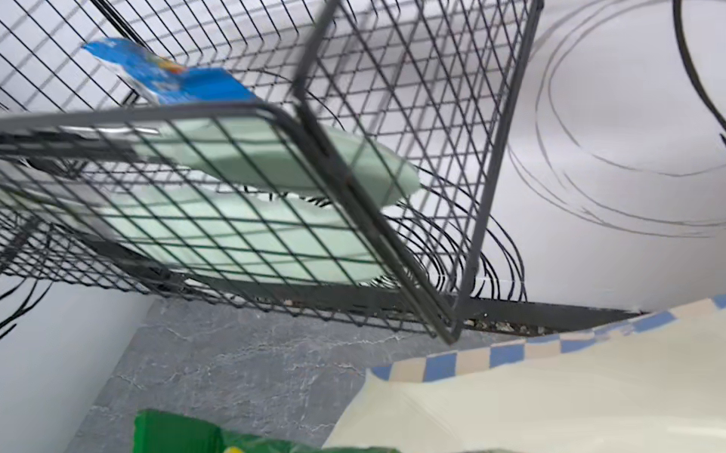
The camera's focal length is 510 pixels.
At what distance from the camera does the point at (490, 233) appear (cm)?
44.1 centimeters

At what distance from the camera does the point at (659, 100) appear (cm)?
27.2 centimeters

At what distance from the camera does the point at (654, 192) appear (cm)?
32.4 centimeters

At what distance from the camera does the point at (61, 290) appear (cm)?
73.6 centimeters

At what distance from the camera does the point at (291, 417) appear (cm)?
52.6 centimeters

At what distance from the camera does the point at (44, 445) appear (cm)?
71.7 centimeters

